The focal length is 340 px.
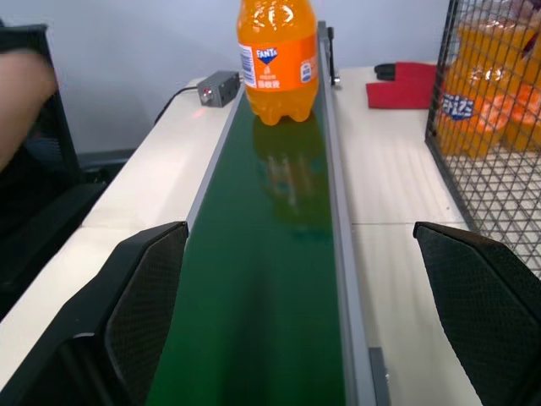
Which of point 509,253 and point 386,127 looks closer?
point 509,253

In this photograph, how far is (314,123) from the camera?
290 mm

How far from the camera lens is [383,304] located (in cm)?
22.1

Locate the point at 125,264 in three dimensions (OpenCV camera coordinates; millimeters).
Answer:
(-30, 12, 68)

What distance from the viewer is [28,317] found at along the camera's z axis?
252 millimetres

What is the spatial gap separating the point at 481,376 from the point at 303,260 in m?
0.102

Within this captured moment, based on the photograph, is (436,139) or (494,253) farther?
(436,139)

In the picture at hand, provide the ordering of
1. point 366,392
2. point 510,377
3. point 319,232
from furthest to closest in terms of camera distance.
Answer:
point 319,232 → point 366,392 → point 510,377

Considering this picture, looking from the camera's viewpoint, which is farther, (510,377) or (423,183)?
(423,183)

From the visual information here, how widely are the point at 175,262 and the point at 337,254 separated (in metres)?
0.099

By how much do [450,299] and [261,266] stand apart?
97mm

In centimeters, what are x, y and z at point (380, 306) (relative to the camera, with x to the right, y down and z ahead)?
(7.3, 6.8, 22.0)

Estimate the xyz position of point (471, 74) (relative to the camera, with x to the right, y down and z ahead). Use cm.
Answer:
(17.6, -11.4, 29.0)

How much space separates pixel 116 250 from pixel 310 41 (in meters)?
0.247

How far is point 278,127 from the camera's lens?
0.944 ft

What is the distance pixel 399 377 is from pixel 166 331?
157 millimetres

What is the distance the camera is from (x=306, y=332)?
0.138m

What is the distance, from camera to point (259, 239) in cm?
18.2

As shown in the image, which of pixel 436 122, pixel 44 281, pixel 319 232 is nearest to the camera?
pixel 319 232

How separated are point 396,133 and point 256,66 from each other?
0.200 meters

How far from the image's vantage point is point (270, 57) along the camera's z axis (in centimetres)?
26.2

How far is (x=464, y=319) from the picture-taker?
7.6 cm

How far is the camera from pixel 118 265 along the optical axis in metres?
0.069
